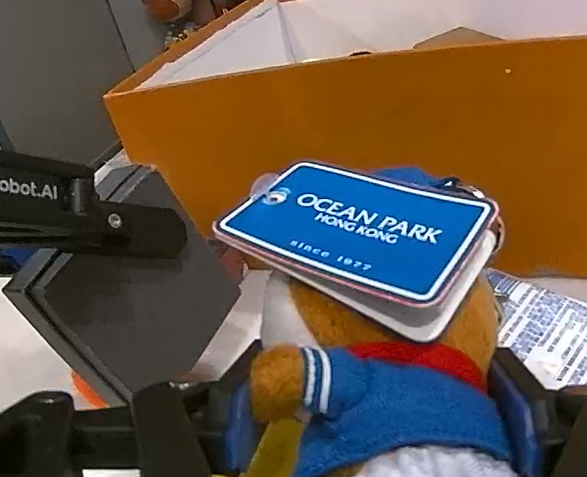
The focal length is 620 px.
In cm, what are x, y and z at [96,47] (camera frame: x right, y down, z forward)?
(-88.5, -81.6, 256.0)

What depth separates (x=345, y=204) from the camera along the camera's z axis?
134 mm

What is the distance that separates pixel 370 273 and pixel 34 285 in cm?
13.2

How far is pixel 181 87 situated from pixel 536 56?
0.169 m

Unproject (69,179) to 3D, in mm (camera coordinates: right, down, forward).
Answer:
(-62, -16, 164)

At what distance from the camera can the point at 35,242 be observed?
0.174 meters

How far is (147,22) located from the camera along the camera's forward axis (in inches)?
110.64

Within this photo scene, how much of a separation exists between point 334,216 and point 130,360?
120 mm

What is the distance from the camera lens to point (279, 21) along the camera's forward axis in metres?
0.479

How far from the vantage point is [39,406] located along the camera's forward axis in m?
0.090

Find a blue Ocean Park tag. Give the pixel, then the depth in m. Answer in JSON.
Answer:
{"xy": [358, 236], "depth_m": 0.126}

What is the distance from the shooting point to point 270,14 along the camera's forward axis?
1.537ft

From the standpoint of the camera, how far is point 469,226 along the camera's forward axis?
0.121m

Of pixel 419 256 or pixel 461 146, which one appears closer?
pixel 419 256

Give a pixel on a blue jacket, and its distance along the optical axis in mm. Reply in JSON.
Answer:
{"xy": [395, 390], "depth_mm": 107}

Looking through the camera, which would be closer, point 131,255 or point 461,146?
point 131,255

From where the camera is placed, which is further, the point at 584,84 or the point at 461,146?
the point at 461,146

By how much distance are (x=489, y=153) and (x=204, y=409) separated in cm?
18.4

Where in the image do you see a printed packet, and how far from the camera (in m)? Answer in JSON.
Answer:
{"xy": [579, 340], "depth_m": 0.223}

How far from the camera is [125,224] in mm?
197
